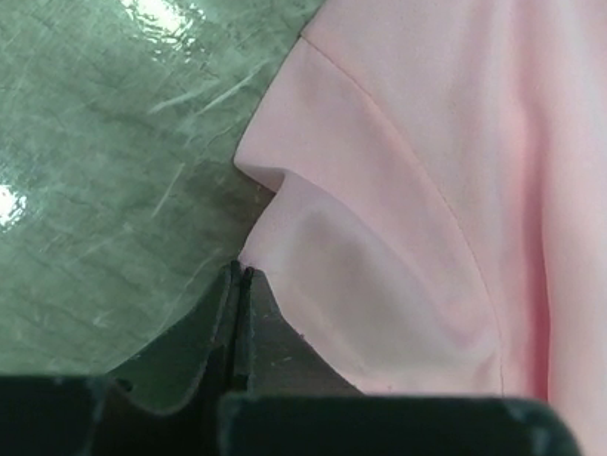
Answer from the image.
> Let me know whether the point at 529,42 is farther from the camera than 0.1 m.
Yes.
> how far is the point at 529,42 from the point at 467,145 in real life
(Unit: m) No need to be exact. Reply in plain English.
Just about 0.04 m.
> Tell me how far it is between the point at 249,178 and the point at 330,222. (Unit: m) No need to be exact. Reply in plain English.
Roughly 0.03 m in a straight line.
> For the point at 330,222 and the point at 3,33, whose distance to the camera is larger? Reply in plain English.
The farther one is the point at 330,222.
> Guess how far the point at 249,178 is from the lens. (Unit: m) No need to be exact. Reply in plain English.
0.19 m from the camera.
